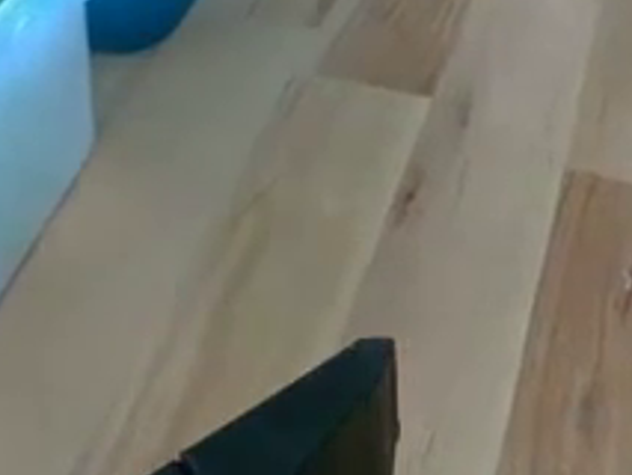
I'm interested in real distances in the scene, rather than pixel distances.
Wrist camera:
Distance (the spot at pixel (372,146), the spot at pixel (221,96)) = 5 cm
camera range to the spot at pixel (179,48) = 31 cm
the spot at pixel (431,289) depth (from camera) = 24 cm
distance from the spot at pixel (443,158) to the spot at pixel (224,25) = 9 cm
